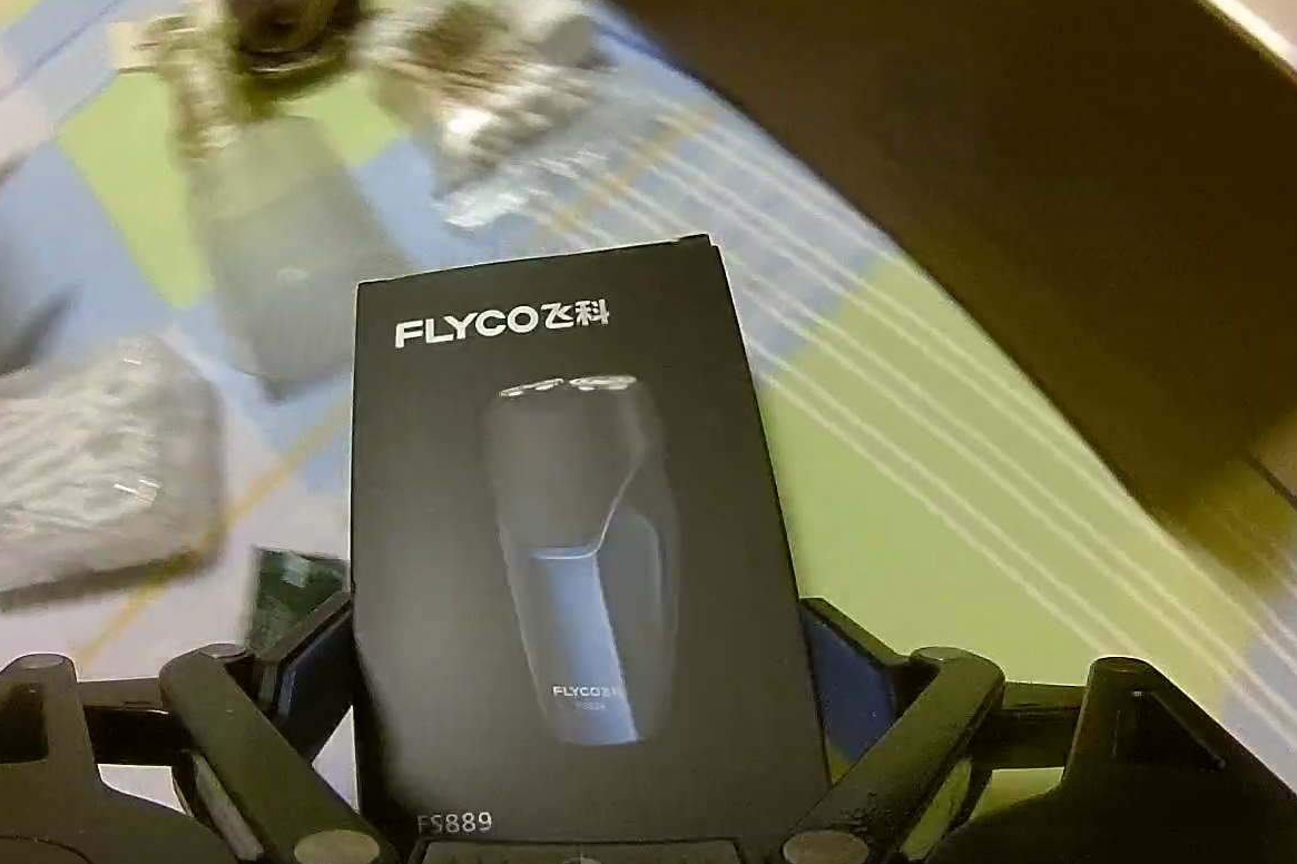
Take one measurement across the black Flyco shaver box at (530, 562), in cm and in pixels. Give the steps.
Physical size: about 6.4 cm
Edge pixels: (354, 586), (782, 529)
Size in the image = sqrt((782 - 354)^2 + (586 - 529)^2) = 432 px
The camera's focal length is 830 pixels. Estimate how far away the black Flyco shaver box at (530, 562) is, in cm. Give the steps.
Distance = focal length * physical size / size in the image = 830 * 6.4 / 432 = 12.3 cm
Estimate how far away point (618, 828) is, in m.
0.102
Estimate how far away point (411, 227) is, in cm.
23.4
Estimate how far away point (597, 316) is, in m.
0.137
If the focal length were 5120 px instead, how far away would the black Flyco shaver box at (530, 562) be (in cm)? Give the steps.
Distance = focal length * physical size / size in the image = 5120 * 6.4 / 432 = 75.9 cm
